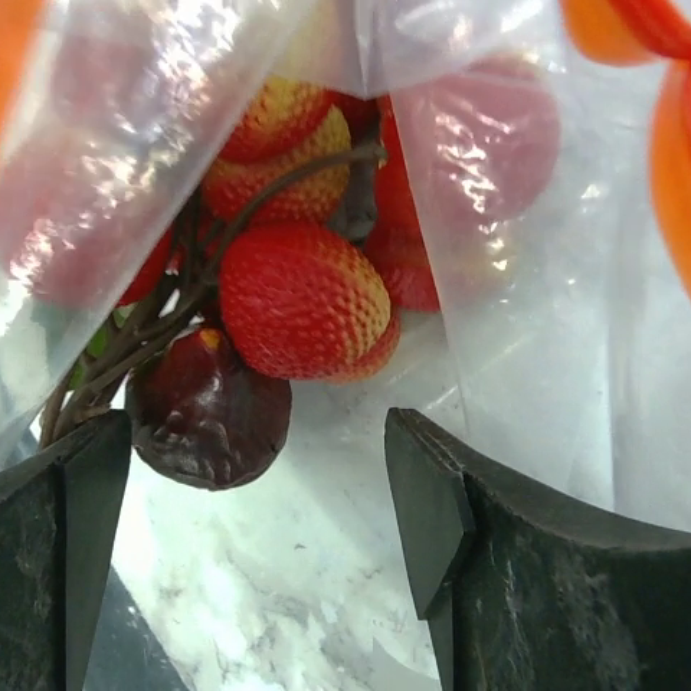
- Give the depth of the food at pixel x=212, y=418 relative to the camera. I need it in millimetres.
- Approximately 140 mm
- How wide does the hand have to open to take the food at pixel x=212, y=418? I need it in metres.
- Approximately 0.042 m
